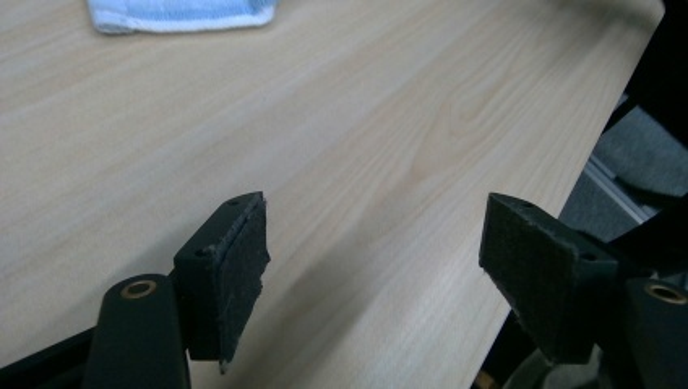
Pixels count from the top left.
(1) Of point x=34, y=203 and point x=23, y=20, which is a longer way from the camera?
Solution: Point x=23, y=20, by depth.
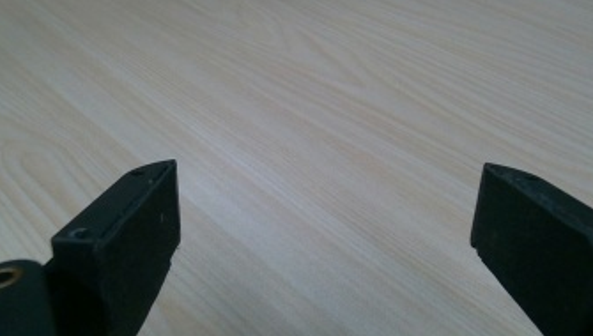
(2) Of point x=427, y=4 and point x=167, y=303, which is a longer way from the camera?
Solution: Point x=427, y=4, by depth.
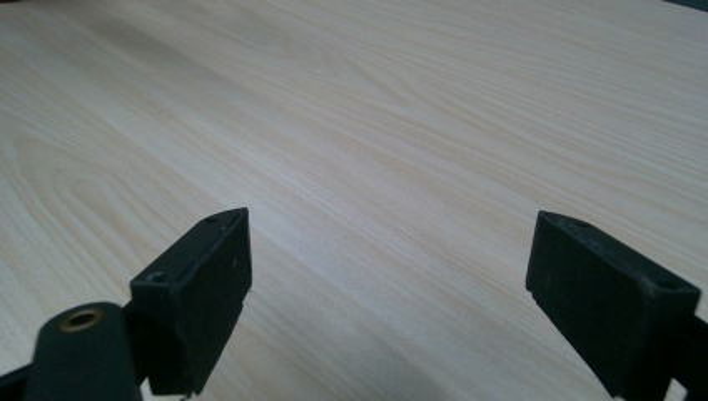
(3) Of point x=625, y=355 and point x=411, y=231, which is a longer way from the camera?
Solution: Point x=411, y=231, by depth.
